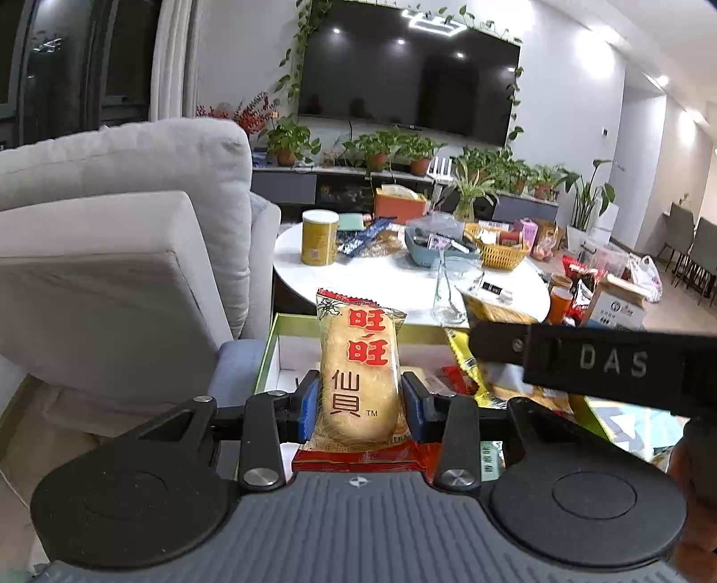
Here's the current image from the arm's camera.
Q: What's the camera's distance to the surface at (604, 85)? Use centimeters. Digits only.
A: 210.3
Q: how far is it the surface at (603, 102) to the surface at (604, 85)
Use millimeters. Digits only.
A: 185
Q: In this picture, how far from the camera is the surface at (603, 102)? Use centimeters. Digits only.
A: 219.6
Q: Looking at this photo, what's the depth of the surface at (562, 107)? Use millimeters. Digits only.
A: 2191
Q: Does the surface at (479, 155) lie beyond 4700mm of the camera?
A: No
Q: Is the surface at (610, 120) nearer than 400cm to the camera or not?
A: Yes
